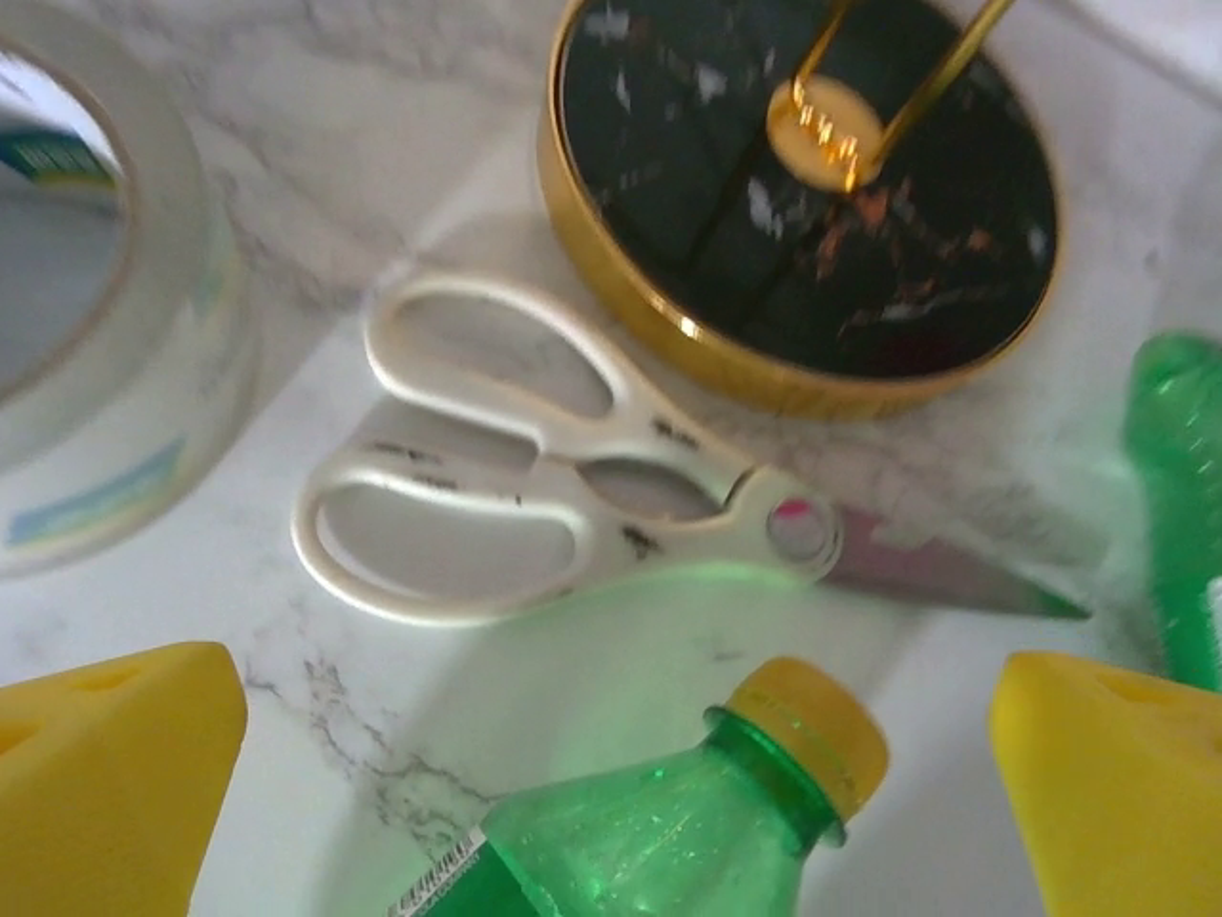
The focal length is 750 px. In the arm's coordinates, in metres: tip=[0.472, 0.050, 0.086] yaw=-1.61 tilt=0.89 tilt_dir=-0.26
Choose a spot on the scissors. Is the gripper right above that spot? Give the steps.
Scissors: at (575, 478)
Going straight down, the gripper lands at: (530, 700)
Error right in the image ~ 0.007 m
Error up in the image ~ 0.048 m
Image right, in the arm's axes = (cos(yaw), sin(yaw)) = (cos(-1.61), sin(-1.61)) = (-0.039, -0.999)
Image up, in the arm's axes = (-sin(yaw), cos(yaw)) = (0.999, -0.039)
Move = error right * image right + error up * image up = 0.007 * (-0.039, -0.999) + 0.048 * (0.999, -0.039) = (0.048, -0.009) m
Goal = tip + move = (0.472, 0.050) + (0.048, -0.009) = (0.520, 0.041) m
Distance to move = sqrt(0.048**2 + (-0.009)**2) = 0.049 m
Lined up (within 0.02 m)? 0.049 >= 0.02, so no
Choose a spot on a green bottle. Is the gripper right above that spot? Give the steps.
Green bottle: at (669, 820)
Going straight down, the gripper lands at: (530, 700)
Error right in the image ~ 0.017 m
Error up in the image ~ -0.019 m
Image right, in the arm's axes = (cos(yaw), sin(yaw)) = (cos(-1.61), sin(-1.61)) = (-0.039, -0.999)
Image up, in the arm's axes = (-sin(yaw), cos(yaw)) = (0.999, -0.039)
Move = error right * image right + error up * image up = 0.017 * (-0.039, -0.999) + (-0.019) * (0.999, -0.039) = (-0.020, -0.016) m
Goal = tip + move = (0.472, 0.050) + (-0.020, -0.016) = (0.452, 0.034) m
Distance to move = sqrt((-0.020)**2 + (-0.016)**2) = 0.026 m
Lined up (within 0.02 m)? 0.026 >= 0.02, so no
